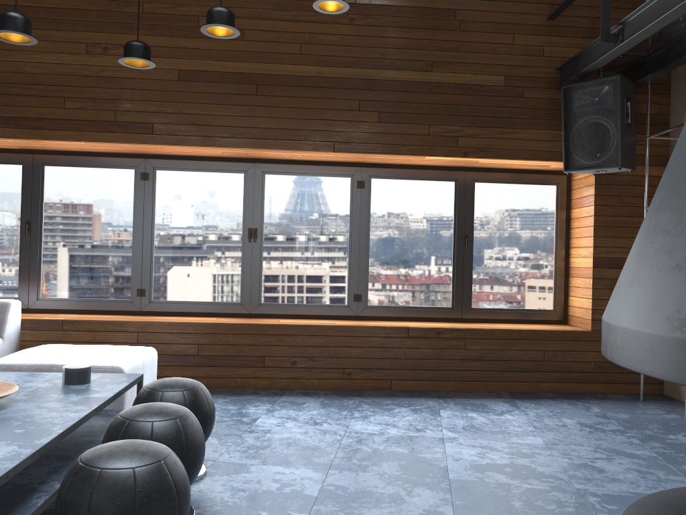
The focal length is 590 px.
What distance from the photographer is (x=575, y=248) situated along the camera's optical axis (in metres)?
5.39

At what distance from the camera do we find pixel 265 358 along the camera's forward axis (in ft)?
15.9

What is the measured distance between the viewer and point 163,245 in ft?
17.3

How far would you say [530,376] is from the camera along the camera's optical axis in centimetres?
501

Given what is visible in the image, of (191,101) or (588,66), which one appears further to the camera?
(191,101)

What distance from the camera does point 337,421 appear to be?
3929 millimetres

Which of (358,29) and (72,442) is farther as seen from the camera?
(358,29)

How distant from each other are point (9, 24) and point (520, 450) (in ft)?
11.7

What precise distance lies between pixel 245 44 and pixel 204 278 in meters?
2.03

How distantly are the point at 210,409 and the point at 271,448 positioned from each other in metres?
0.63

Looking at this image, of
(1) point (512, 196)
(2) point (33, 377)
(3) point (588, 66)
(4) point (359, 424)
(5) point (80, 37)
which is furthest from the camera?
(1) point (512, 196)

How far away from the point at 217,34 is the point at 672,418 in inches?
157

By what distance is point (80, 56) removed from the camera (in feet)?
15.7

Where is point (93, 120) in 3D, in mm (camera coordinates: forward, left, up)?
(4782, 2009, 1093)

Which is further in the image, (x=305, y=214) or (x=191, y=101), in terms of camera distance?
(x=305, y=214)

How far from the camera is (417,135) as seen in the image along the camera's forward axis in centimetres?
496

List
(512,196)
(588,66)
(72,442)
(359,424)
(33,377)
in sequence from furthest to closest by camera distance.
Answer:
(512,196), (588,66), (359,424), (33,377), (72,442)

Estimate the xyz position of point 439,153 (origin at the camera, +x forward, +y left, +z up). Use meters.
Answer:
(4.97, -0.81, 0.86)

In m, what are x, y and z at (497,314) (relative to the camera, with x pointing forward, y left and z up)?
(5.46, -1.42, -0.54)

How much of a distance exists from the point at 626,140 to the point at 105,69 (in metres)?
4.11

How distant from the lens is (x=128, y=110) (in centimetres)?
480

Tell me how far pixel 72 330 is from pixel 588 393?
4295 mm

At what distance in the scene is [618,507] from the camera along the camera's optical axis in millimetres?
2642
